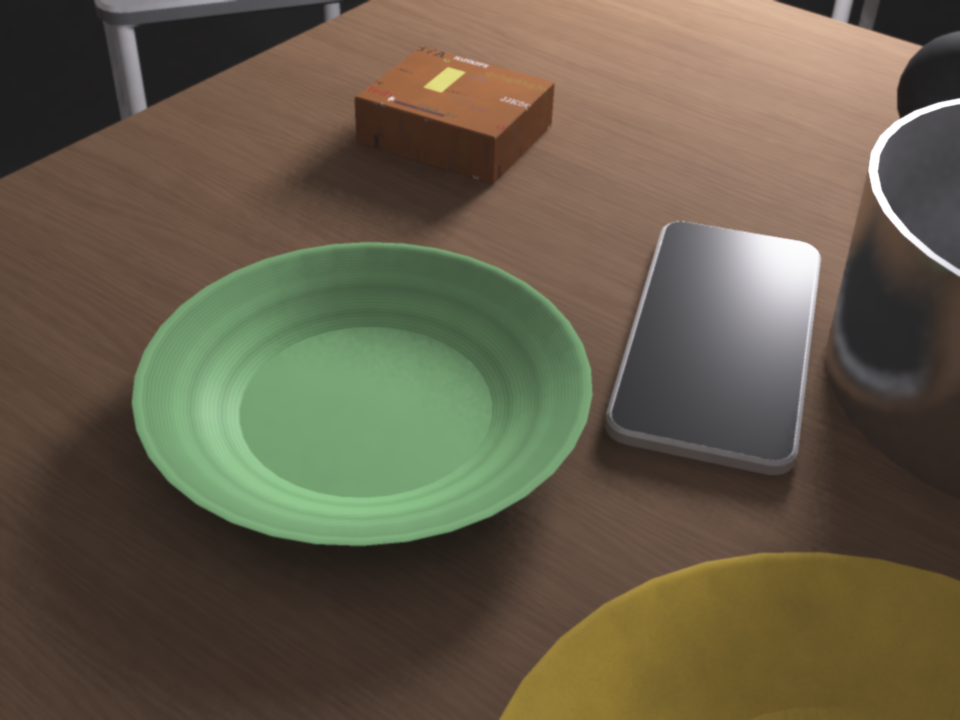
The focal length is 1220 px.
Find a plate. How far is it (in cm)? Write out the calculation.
Location: (362, 393)
Edges: (133, 409), (590, 378)
Size in the image = √((590 − 133)² + (409 − 378)²) = 458 px
Real size ≈ 18.0 cm
Depth = focal length × real size / size in the image = 1220 × 18.0 / 458 = 47.9 cm
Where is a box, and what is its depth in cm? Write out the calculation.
Location: (454, 113)
Edges: (364, 90), (539, 137)
Size in the image = √((539 − 364)² + (137 − 90)²) = 181 px
Real size ≈ 9.9 cm
Depth = focal length × real size / size in the image = 1220 × 9.9 / 181 = 66.7 cm
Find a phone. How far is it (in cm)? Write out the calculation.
Location: (719, 349)
Edges: (633, 326), (807, 363)
Size in the image = √((807 − 633)² + (363 − 326)²) = 178 px
Real size ≈ 7.6 cm
Depth = focal length × real size / size in the image = 1220 × 7.6 / 178 = 52.1 cm
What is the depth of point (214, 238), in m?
0.598
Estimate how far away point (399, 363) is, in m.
0.523
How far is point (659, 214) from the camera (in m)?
0.625
